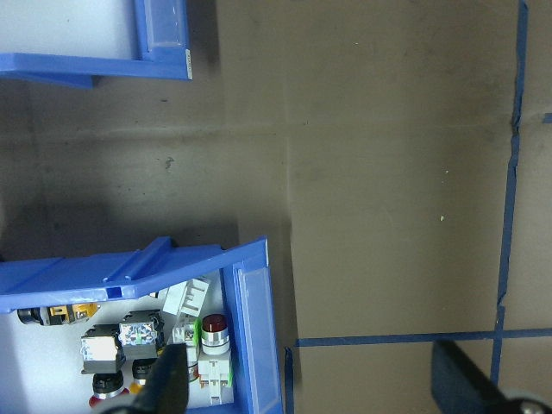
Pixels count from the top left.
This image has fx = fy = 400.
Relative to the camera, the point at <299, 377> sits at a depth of 45.8 cm.
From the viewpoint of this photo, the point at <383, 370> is 45.7 cm away.
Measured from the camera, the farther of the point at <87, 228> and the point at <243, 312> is the point at <87, 228>.
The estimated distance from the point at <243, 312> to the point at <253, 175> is 13.8 cm.
